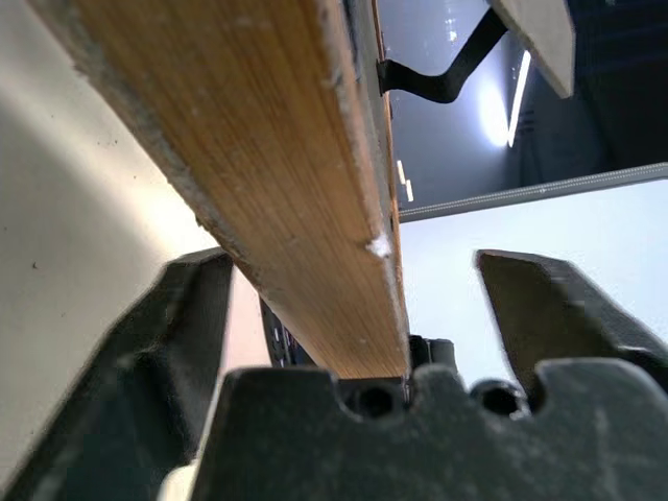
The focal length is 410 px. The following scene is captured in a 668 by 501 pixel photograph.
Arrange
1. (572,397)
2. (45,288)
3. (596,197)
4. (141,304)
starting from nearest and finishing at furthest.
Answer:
(572,397), (141,304), (45,288), (596,197)

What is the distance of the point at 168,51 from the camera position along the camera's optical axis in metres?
0.054

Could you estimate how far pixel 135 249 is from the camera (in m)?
0.211

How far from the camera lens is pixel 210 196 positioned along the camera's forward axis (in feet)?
0.216

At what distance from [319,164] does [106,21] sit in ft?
0.109

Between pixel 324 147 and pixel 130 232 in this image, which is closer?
pixel 324 147

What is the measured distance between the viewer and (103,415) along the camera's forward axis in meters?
0.056

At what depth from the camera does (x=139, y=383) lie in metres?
0.061

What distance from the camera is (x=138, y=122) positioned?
6.3 cm

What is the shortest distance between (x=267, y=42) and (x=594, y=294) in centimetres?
6.6

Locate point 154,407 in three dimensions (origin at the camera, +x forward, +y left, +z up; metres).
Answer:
(0.064, 0.027, -0.025)

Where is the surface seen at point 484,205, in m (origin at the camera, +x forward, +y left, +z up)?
(0.792, -0.301, 0.087)

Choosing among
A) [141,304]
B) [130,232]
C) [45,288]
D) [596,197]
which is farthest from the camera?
[596,197]

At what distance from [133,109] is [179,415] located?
1.93 inches

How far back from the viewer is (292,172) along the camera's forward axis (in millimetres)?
63

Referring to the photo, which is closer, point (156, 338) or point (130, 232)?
point (156, 338)

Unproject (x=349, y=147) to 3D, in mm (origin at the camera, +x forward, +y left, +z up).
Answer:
(62, -3, 15)

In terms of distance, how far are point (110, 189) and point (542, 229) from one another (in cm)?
74.2

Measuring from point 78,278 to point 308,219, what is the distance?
141mm

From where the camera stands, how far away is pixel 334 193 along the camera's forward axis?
0.067m

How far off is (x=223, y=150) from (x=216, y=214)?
0.012 m

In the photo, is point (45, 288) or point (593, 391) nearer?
point (593, 391)

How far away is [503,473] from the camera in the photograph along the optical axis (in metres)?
0.043
